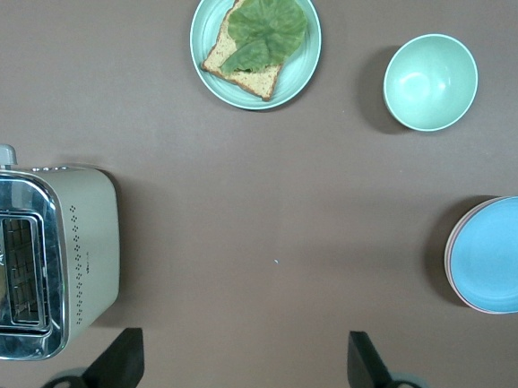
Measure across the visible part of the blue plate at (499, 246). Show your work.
Physical size: about 19.6 cm
Opposite edges: (498, 198), (498, 313)
Apparent size = 313 - 198 = 115 px
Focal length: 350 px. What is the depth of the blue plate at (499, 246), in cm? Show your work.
Depth = focal length * physical size / apparent size = 350 * 19.6 / 115 = 59.7 cm
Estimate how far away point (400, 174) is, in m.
0.57
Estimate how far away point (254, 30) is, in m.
0.51
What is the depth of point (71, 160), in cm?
57.9
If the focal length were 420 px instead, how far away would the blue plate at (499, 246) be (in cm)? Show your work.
Depth = focal length * physical size / apparent size = 420 * 19.6 / 115 = 71.6 cm
